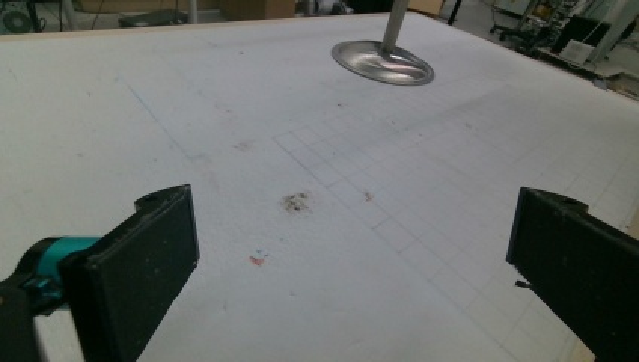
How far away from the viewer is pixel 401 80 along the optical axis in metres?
0.423

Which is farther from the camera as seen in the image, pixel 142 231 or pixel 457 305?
pixel 457 305

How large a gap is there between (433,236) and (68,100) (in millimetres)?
313

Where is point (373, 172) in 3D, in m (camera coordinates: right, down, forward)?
(0.044, -0.007, 0.270)

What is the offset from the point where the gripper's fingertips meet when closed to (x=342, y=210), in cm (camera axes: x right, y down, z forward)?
(0.7, 1.3, 11.8)

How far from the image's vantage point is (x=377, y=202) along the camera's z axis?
0.244m

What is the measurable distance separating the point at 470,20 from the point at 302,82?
381.2 cm

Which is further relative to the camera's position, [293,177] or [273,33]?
[273,33]

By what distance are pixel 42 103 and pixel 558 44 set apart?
3.703 m

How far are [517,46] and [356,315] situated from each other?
3.727m

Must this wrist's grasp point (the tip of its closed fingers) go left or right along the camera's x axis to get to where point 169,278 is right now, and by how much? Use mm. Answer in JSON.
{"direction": "left", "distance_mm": 45}

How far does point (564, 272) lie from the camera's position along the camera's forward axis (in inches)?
3.07

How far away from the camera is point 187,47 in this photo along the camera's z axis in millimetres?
397

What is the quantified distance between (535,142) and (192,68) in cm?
39.0

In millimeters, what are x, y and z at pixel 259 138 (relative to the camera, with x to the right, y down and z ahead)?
(-51, -37, 279)

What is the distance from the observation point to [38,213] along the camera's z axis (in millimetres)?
186

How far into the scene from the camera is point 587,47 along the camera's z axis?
2.710m

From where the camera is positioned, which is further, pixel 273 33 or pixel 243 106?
pixel 273 33

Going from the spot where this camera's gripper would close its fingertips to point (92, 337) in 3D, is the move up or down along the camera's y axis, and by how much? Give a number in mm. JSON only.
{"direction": "down", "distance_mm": 20}

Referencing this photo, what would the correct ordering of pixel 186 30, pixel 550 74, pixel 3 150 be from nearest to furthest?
pixel 3 150, pixel 186 30, pixel 550 74

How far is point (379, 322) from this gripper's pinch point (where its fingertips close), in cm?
9.2

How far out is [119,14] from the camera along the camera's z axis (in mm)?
1883

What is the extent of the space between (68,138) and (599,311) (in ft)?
0.991

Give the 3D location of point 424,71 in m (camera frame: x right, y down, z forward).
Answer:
(0.147, -0.154, 0.461)

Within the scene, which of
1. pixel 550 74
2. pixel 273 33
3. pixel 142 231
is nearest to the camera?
pixel 142 231

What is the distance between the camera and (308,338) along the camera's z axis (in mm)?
160

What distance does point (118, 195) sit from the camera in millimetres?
206
